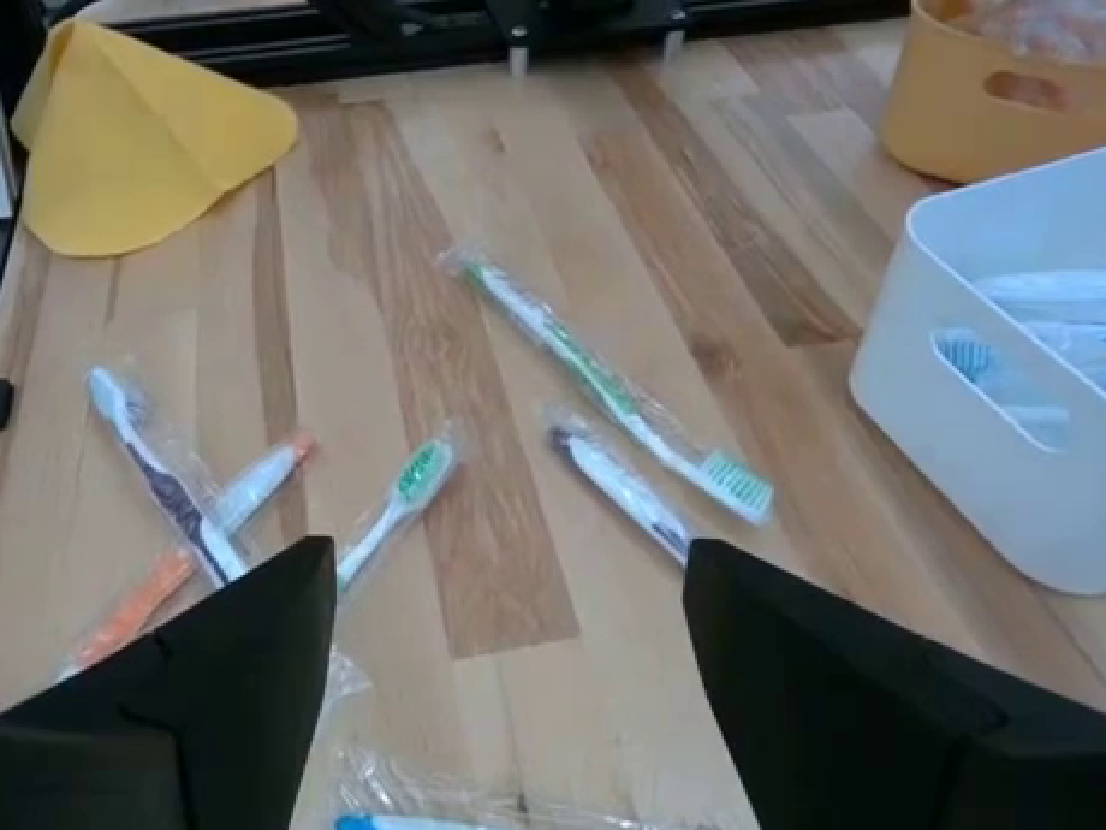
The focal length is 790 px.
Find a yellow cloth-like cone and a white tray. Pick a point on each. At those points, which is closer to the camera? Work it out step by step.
Yellow cloth-like cone: at (138, 109), depth ~ 39.7 cm
White tray: at (1078, 386), depth ~ 23.1 cm
Comparison: 23.1 < 39.7
Closer to the camera: white tray
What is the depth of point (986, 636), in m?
0.267
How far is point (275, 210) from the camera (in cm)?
42.6
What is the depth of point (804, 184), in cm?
43.2
